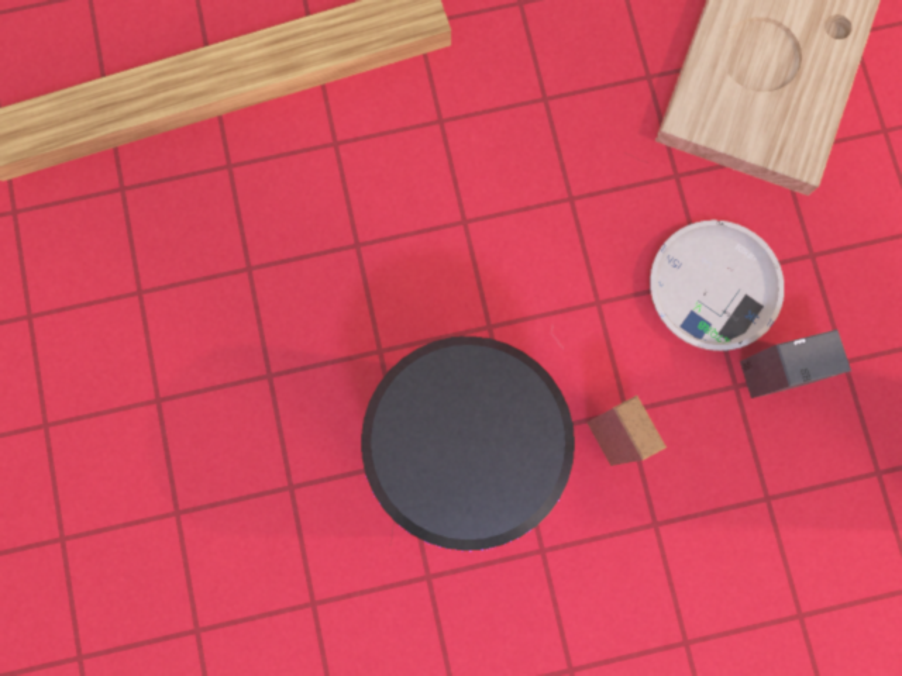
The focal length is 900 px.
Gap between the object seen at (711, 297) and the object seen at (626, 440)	4.7 cm
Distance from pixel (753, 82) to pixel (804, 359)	14.8 cm
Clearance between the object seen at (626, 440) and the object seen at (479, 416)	2.2 cm
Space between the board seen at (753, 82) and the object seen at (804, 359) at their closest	7.6 cm
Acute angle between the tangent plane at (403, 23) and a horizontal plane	0 degrees
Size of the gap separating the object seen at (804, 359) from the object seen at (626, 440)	6.2 cm
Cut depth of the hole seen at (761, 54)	0.4 cm
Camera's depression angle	80 degrees
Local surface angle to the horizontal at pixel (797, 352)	0 degrees
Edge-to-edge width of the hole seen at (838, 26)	1.3 cm
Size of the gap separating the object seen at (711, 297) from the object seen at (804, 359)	0.6 cm
